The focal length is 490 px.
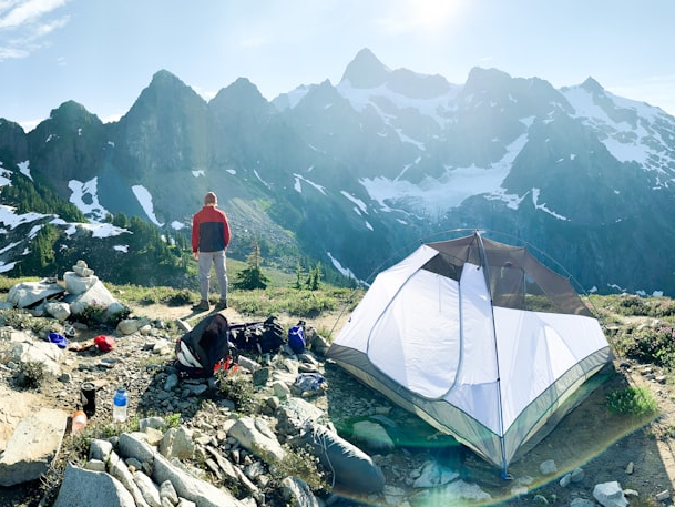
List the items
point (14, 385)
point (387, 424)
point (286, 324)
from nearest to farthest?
point (14, 385), point (387, 424), point (286, 324)

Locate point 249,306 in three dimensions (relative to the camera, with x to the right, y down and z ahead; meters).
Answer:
(-3.17, 1.90, 17.06)

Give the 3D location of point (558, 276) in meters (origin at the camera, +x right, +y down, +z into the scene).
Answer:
(5.14, 0.57, 12.59)

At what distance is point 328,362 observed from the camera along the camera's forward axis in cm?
1275

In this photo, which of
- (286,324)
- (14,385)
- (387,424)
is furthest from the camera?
(286,324)

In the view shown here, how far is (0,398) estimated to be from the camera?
25.2ft

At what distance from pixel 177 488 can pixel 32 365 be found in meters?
4.49

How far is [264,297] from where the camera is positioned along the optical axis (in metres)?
20.6

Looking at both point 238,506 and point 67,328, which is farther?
point 67,328

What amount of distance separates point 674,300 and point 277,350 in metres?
17.7

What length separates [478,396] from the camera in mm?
9836

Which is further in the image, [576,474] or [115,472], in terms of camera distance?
[576,474]

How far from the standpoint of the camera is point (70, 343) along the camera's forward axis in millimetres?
11430

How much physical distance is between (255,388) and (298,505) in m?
3.31

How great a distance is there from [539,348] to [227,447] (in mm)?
6682

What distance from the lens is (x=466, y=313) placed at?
1117cm

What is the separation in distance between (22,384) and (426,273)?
30.0ft

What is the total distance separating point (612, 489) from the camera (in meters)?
8.69

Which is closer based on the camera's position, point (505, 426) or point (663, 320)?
point (505, 426)

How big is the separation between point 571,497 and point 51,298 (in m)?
13.6

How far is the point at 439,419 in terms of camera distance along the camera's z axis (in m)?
10.0

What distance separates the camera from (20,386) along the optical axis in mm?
8566

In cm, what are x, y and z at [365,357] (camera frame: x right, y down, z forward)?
(57, 241, 1150)
